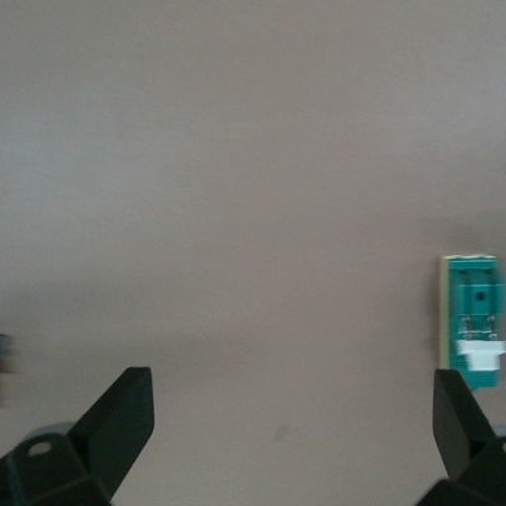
**Compute the distance along the gripper's forward axis from the finger tips to the switch at column 472, row 320. In cm, please.**
approx. 24.3 centimetres

**does the tool need to go right to center on the switch at column 472, row 320**
yes

